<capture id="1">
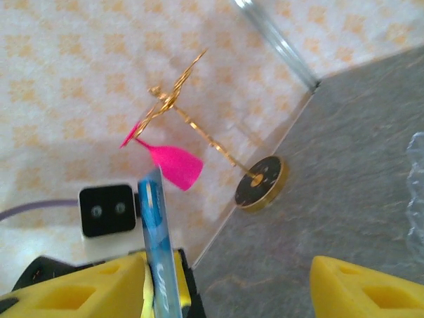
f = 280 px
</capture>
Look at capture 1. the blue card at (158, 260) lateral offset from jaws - left by 3.4 cm
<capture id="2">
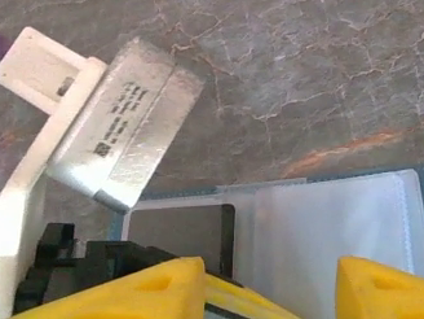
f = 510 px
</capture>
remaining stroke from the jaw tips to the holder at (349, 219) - 8.8 cm
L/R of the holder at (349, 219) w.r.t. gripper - right
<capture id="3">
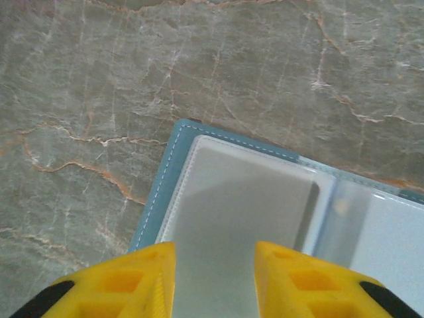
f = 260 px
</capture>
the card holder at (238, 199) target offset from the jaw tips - right by 1.0 cm, up by 0.4 cm and forward by 2.8 cm
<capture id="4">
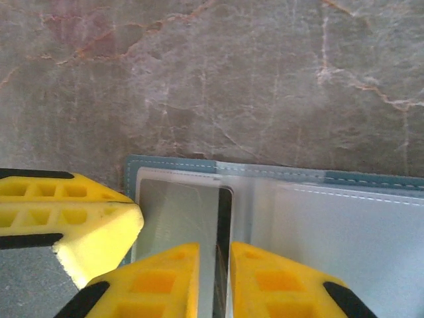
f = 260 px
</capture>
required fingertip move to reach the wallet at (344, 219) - right by 4.3 cm, up by 1.6 cm and back by 0.0 cm
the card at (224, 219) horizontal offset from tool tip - right by 0.4 cm
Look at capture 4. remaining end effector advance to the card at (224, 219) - 1.9 cm
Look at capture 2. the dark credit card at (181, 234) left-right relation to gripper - left
